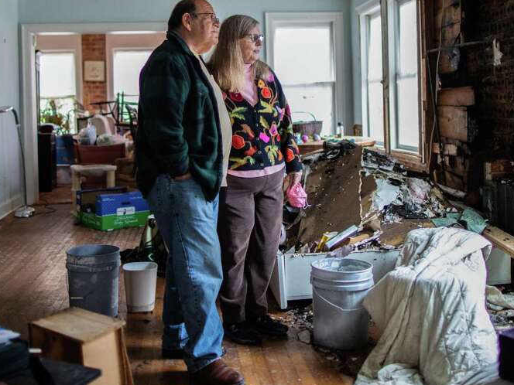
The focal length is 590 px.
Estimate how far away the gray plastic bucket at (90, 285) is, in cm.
297.3
